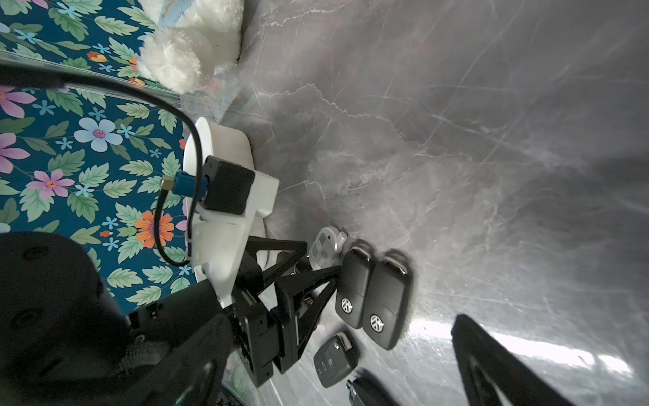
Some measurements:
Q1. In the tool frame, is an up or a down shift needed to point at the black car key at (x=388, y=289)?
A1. Down.

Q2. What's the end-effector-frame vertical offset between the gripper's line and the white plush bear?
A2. Up 4.6 inches.

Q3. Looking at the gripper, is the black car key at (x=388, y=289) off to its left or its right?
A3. Right.

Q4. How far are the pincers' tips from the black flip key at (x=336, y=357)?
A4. Around 6.3 inches.

